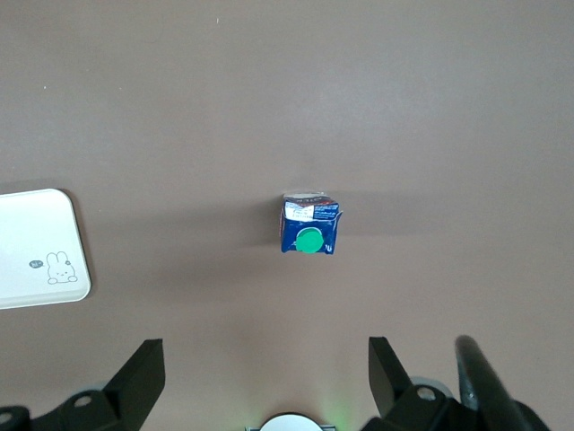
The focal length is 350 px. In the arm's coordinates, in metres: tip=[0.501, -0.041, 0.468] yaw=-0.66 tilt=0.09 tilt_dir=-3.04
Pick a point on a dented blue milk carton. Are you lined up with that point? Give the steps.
Dented blue milk carton: pixel (309, 215)
Spot straight below the gripper: (292, 227)
Error right in the image: about 0.022 m
Error up in the image: about 0.014 m
Image right, in the arm's axes = (cos(yaw), sin(yaw)) = (cos(-0.66), sin(-0.66)) = (0.790, -0.613)
Image up, in the arm's axes = (-sin(yaw), cos(yaw)) = (0.613, 0.790)
Move = error right * image right + error up * image up = 0.022 * (0.790, -0.613) + 0.014 * (0.613, 0.790) = (0.026, -0.002) m
New position = tip + move = (0.501, -0.041) + (0.026, -0.002) = (0.527, -0.043) m
Length of the move = sqrt(0.026^2 + (-0.002)^2) = 0.026 m
Lined up (within 0.02 m)? 0.026 >= 0.02, so no
